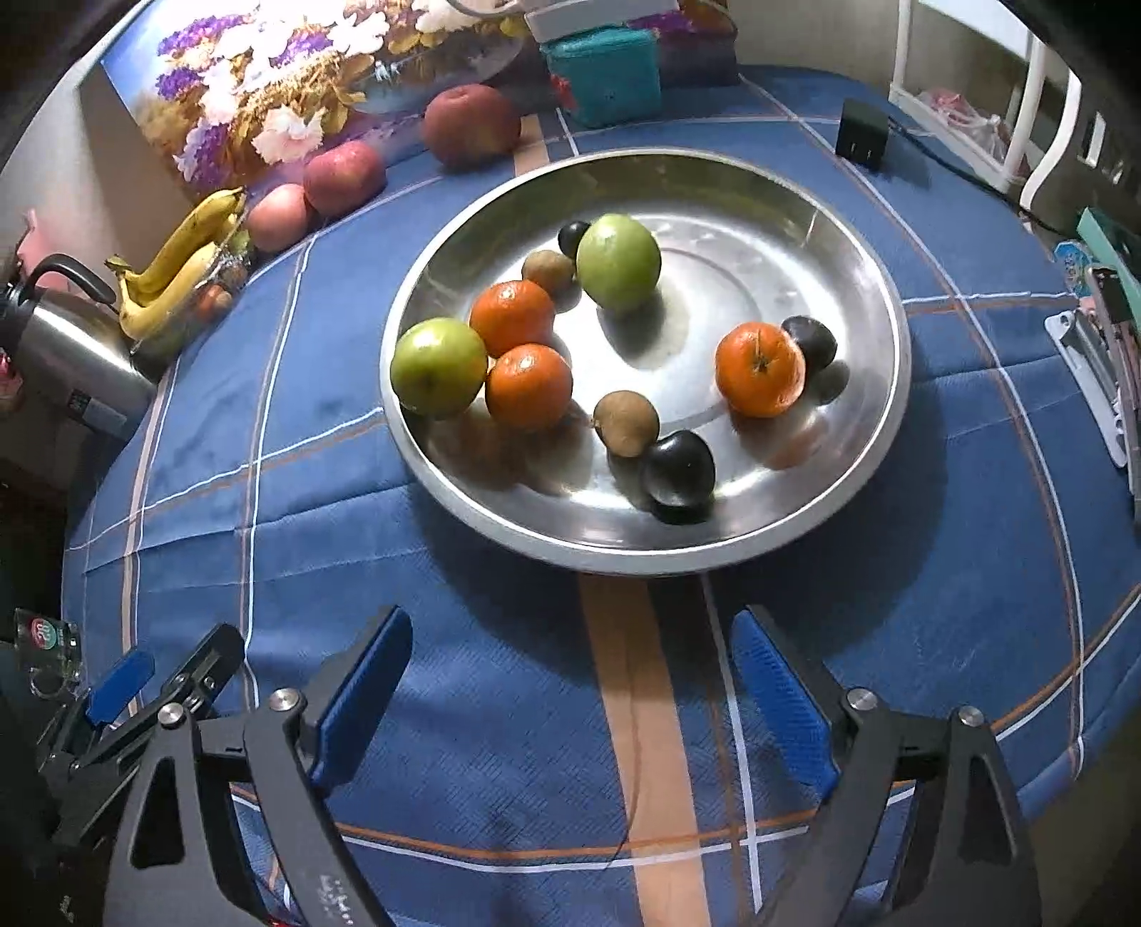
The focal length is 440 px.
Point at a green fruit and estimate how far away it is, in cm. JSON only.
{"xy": [620, 255], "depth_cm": 16.5}
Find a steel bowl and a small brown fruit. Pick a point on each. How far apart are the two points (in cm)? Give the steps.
Steel bowl: at (750, 246), depth ~ 18.9 cm
Small brown fruit: at (627, 426), depth ~ 15.3 cm
Offset across the image ~ 12.9 cm
Depth offset = 18.9 - 15.3 = 3.6 cm
Distance = sqrt(offset across the image**2 + depth offset**2) = sqrt(12.9**2 + 3.6**2) = 13.4 cm
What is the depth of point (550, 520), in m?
0.153
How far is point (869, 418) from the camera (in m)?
0.130
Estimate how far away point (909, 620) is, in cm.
12.5
